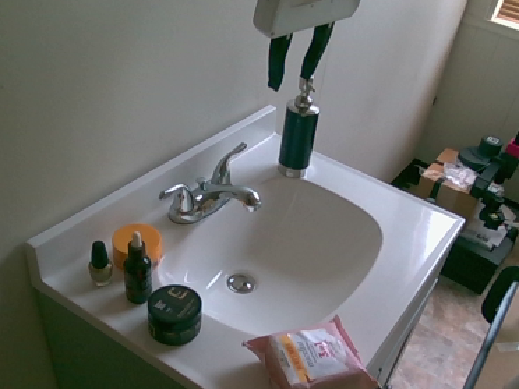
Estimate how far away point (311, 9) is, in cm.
76.3
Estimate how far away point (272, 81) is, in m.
0.834
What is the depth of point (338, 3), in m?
0.801
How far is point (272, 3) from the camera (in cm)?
70.9
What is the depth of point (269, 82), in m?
0.841
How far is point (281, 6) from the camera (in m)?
0.712
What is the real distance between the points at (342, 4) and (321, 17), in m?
0.046
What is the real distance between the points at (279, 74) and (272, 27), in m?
0.097
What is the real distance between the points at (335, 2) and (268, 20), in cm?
13.2
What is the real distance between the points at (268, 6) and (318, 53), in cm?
16.6
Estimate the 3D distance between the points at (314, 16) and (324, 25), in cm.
5.9
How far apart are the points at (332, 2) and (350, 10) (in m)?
0.058
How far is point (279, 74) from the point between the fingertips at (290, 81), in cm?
5.7
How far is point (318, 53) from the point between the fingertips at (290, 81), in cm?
6.0
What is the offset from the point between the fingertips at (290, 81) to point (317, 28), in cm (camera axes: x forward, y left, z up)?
-3.0, -4.0, 7.1
